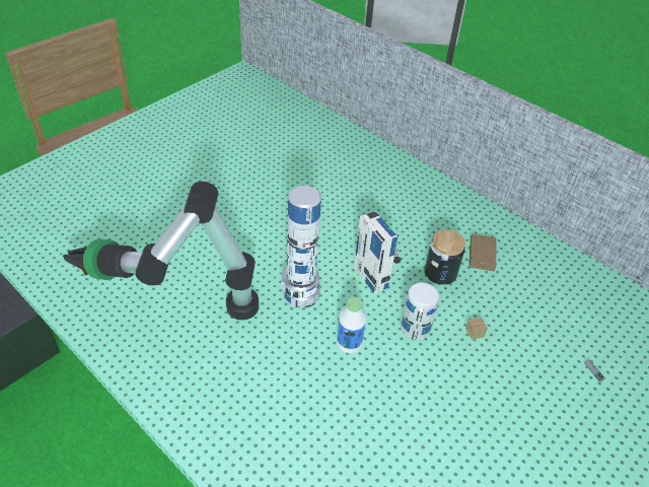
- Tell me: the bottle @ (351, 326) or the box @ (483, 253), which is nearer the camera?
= bottle
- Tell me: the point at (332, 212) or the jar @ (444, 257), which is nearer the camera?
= jar @ (444, 257)
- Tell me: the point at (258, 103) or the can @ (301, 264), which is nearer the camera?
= can @ (301, 264)
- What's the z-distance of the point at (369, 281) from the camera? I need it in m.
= 1.54
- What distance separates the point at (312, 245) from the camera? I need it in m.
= 1.36
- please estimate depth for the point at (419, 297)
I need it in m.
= 1.38
